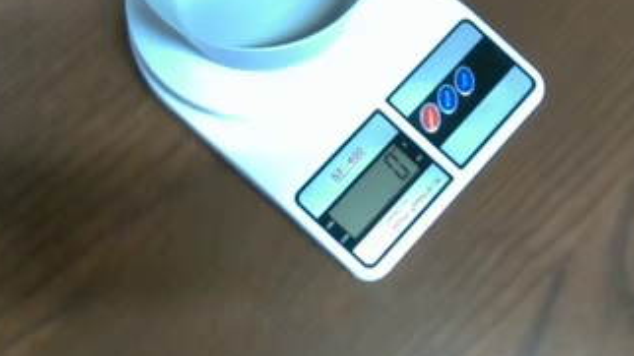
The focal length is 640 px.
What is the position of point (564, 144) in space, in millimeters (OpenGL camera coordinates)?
(141, 19, -365)

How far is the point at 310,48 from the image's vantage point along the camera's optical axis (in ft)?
1.013

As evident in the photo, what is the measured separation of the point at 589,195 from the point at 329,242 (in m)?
0.150

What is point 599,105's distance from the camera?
372 millimetres

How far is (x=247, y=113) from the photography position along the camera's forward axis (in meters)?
0.334

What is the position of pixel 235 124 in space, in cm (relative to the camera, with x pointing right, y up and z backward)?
(-4.3, 2.7, -34.4)

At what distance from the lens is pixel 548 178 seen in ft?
1.177

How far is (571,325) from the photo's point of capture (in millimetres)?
334

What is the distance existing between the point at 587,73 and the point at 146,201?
0.264 meters

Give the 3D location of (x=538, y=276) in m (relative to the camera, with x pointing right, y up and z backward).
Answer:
(0.120, -0.054, -0.342)

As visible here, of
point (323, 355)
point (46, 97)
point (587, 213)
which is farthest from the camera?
point (46, 97)

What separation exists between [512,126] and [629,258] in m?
0.096

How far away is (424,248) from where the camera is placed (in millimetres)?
347

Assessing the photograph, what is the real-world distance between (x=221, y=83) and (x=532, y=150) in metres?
0.177

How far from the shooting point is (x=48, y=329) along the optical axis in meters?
0.336

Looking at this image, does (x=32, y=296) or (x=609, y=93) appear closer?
(x=32, y=296)

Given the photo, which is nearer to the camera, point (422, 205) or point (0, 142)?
point (422, 205)

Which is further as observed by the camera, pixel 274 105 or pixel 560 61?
pixel 560 61

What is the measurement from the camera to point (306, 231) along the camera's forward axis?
0.350 m

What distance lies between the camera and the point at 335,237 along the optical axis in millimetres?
331

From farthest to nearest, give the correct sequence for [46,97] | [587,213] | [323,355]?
[46,97]
[587,213]
[323,355]

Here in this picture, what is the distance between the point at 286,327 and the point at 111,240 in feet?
0.352

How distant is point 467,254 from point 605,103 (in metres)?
0.123
